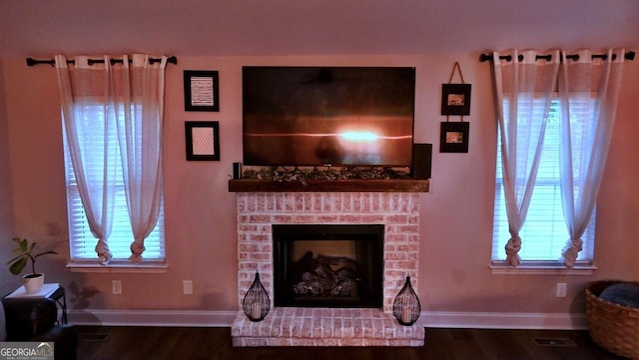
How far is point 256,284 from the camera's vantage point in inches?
116

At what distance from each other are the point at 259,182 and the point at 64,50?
1.83 metres

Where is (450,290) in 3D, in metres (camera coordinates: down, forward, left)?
(0.93, 3.09, -1.11)

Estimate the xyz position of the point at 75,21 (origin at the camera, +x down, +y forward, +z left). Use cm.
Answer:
(-111, 256, 171)

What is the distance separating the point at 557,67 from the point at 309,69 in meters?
1.88

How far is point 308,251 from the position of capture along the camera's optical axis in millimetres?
3199

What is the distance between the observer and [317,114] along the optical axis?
9.59 ft

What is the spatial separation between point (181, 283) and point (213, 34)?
6.68ft

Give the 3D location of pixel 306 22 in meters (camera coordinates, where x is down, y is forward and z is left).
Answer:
(-1.11, 2.59, 0.10)

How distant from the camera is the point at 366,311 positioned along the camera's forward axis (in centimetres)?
300

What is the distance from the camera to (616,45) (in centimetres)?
276

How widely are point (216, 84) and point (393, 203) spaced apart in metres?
1.71

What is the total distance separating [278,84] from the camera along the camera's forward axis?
2.91 meters

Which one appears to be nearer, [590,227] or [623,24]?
[623,24]

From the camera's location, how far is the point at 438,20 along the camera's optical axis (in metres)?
2.56

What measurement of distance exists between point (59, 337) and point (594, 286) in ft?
12.9

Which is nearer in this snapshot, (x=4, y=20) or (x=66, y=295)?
(x=4, y=20)

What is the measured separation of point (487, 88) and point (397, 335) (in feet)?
6.70

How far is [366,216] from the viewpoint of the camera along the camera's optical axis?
2.94 meters

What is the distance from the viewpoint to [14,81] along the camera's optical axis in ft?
9.63

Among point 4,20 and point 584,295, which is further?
point 584,295
